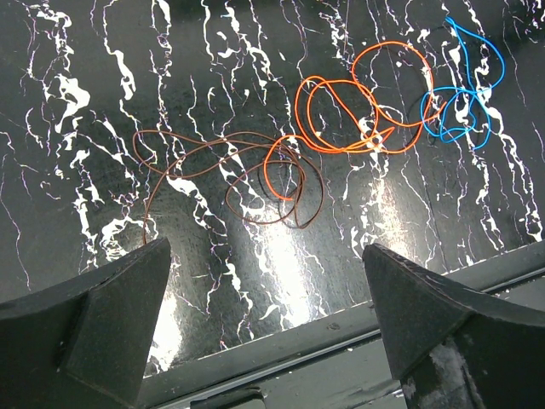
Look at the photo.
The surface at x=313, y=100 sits 37.2 centimeters from the camera.
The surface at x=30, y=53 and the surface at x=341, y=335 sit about 43.2 centimeters from each other.
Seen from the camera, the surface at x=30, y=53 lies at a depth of 32.2 centimeters.
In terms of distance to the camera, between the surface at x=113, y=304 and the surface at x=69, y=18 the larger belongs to the surface at x=69, y=18.
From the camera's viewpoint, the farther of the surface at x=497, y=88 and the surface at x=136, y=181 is the surface at x=497, y=88.
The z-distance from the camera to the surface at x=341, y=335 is 36.8 centimeters.
